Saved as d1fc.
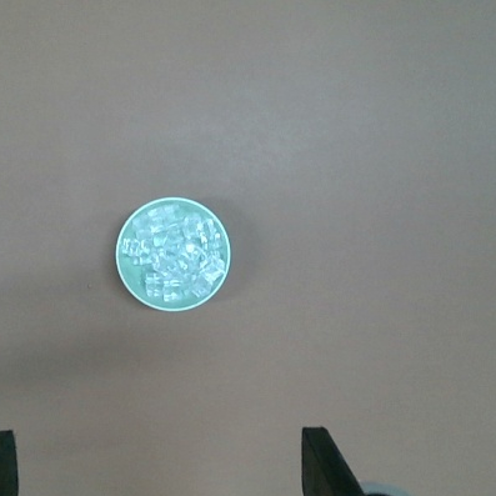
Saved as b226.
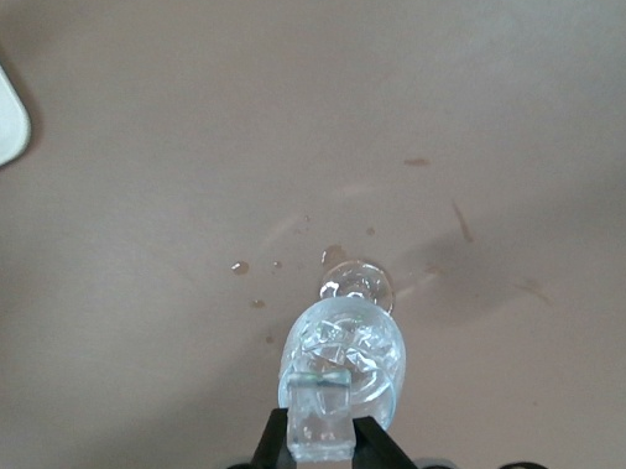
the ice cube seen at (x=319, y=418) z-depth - 5.7 inches
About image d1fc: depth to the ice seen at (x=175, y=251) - 23.0 inches
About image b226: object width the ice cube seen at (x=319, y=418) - 0.8 inches
